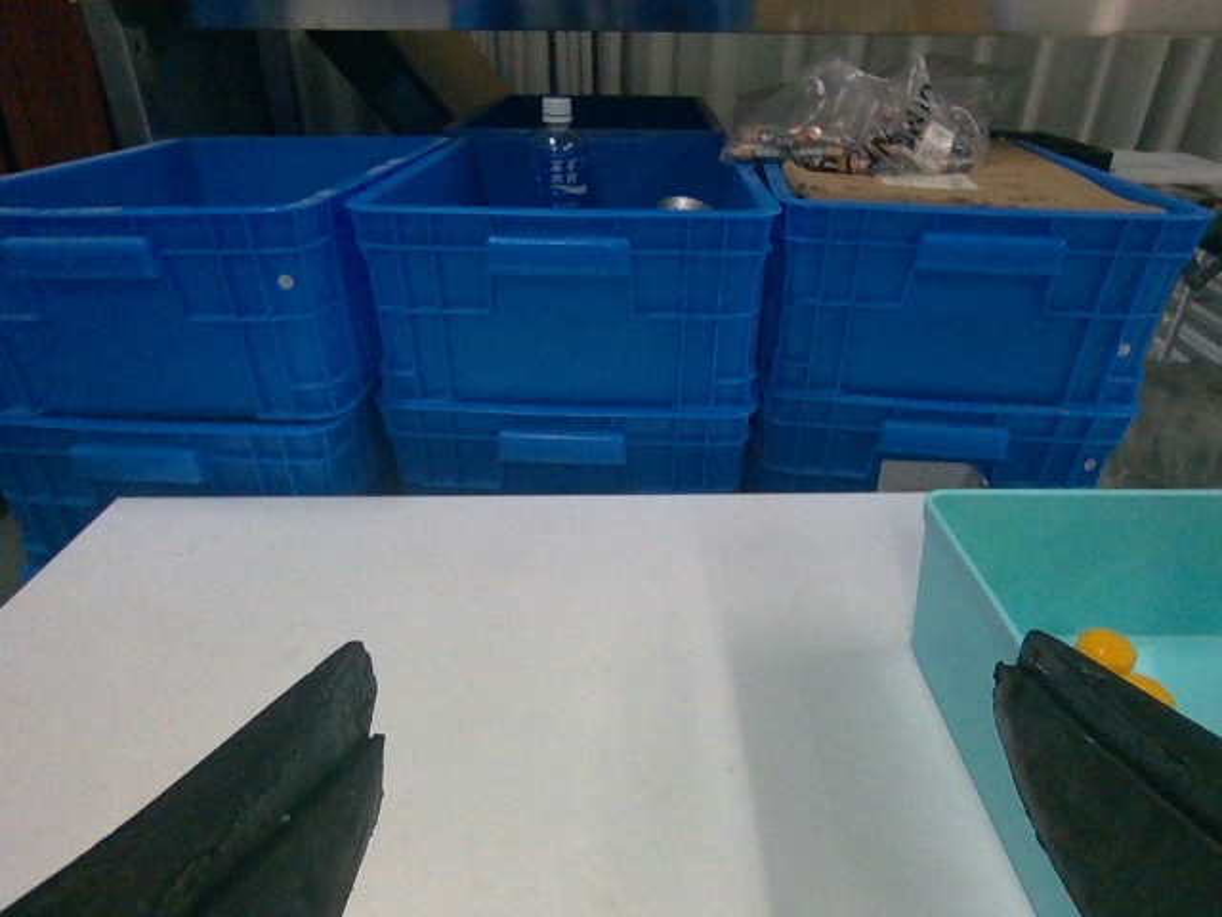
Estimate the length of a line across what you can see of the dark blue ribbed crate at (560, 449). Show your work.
True span ≈ 29.6 cm
Endpoints: (393, 446), (742, 453)
Apparent span = √((742 − 393)² + (453 − 446)²) = 349 px
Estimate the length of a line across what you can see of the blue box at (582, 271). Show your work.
True span ≈ 29.1 cm
Endpoints: (371, 271), (760, 271)
Apparent span = 760 − 371 = 389 px
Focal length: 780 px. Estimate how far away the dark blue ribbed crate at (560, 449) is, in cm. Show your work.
Depth = focal length × true span ÷ apparent span = 780 × 29.6 ÷ 349 = 66.2 cm
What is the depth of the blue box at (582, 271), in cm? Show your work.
Depth = focal length × true span ÷ apparent span = 780 × 29.1 ÷ 389 = 58.3 cm
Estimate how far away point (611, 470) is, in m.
0.654
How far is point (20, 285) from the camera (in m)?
0.546
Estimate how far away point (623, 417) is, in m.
0.630
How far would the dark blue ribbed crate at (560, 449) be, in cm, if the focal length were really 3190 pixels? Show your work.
Depth = focal length × true span ÷ apparent span = 3190 × 29.6 ÷ 349 = 270.6 cm
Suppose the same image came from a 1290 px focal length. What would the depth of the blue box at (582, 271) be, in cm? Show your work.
Depth = focal length × true span ÷ apparent span = 1290 × 29.1 ÷ 389 = 96.5 cm
